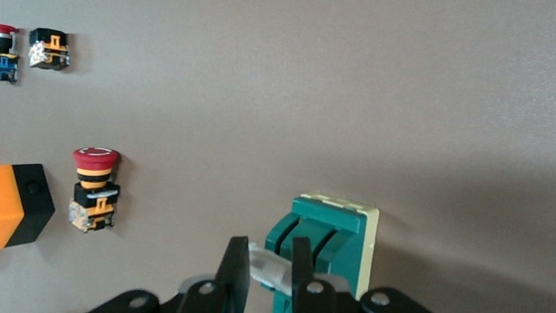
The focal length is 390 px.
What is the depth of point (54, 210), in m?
0.45
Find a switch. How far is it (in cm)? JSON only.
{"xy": [325, 246], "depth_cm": 18.9}
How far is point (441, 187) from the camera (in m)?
0.20
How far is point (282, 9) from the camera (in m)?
0.26
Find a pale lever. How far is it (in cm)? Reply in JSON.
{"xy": [268, 267], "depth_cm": 17.6}
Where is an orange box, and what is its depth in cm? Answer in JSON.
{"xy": [8, 206], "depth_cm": 41.9}
